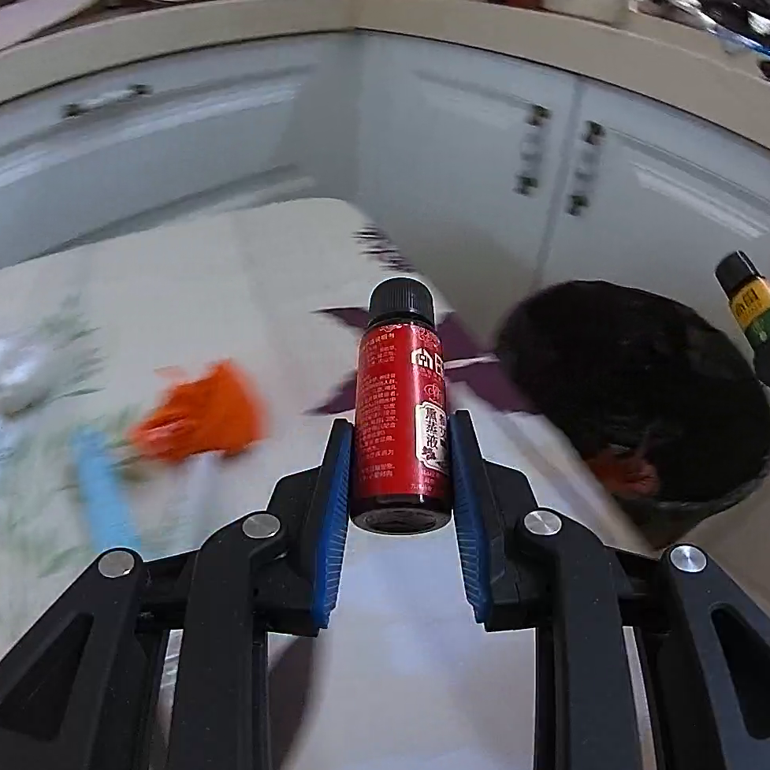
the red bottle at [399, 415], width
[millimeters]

About 23 mm.

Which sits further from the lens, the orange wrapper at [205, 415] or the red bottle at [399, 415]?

The orange wrapper.

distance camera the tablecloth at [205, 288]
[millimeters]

About 310 mm.

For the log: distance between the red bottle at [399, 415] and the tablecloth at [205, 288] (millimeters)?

About 244 mm.

